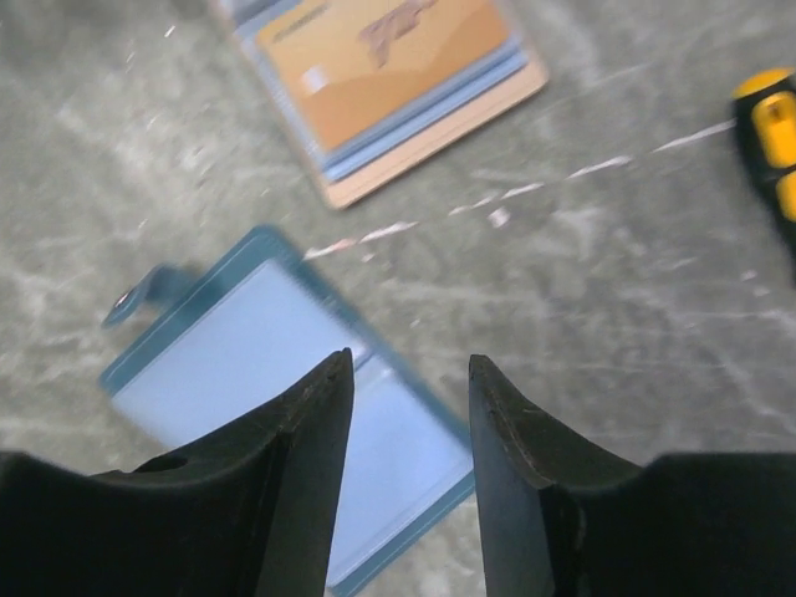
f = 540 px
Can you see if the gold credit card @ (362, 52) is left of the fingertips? Yep.
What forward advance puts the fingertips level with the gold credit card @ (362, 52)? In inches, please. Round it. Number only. 5
